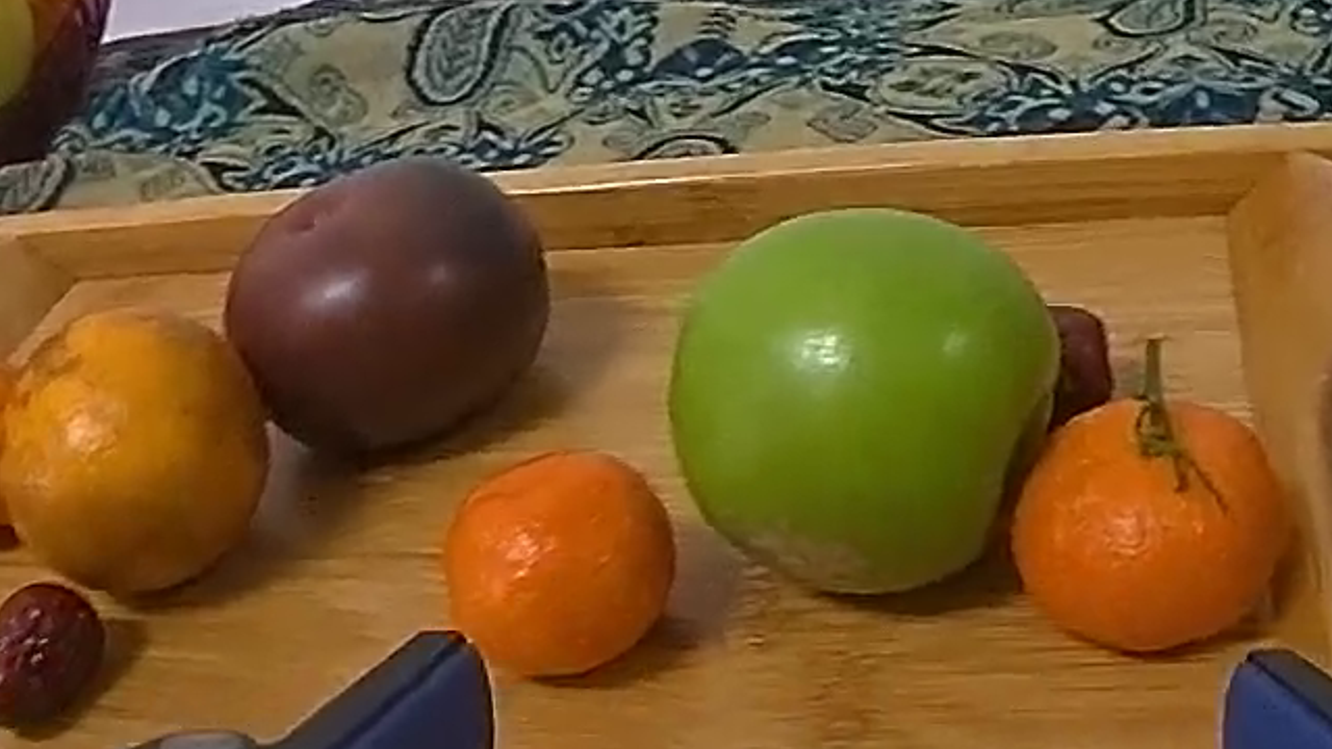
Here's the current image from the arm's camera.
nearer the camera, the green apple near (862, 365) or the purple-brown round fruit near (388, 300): green apple
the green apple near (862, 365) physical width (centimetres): 5.5
